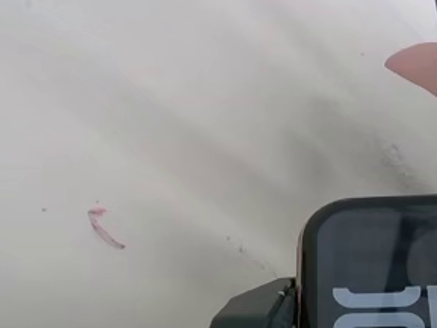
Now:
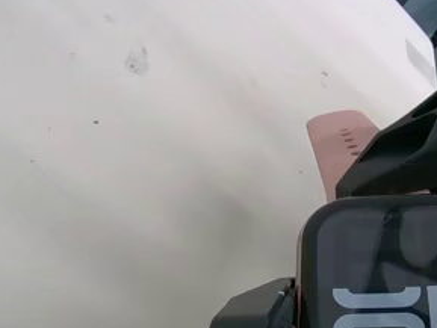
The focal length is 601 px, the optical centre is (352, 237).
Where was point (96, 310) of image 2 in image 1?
[207, 211]
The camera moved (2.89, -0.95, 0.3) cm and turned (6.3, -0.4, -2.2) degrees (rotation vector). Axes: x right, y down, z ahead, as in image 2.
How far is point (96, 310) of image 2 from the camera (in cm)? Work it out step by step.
In image 1: (207, 211)
Lens distortion: small
Without the rotation = (207, 211) rotated by (-6.3, 0.4, 2.2) degrees = (211, 272)
Disparity in x = 211 - 96 = 115 px
Pixels from centre = 211 - 352 = -141 px
Depth = (focal length · move right - pixels from centre · move ahead) / disparity = (601 · 2.89 - (-141) · 0.3) / 115 = (1736.89 - (-42.3)) / 115 = 1779.19 / 115 = 15.5 cm
